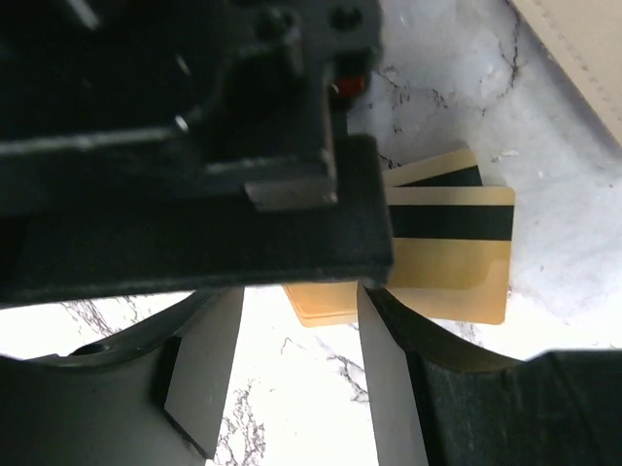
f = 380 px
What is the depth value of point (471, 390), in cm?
4.5 centimetres.
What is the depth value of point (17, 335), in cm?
31.2 centimetres.
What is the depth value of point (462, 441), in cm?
4.9 centimetres.
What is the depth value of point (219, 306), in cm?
10.9 centimetres.
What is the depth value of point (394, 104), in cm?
12.4 centimetres.
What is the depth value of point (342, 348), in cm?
18.3 centimetres.
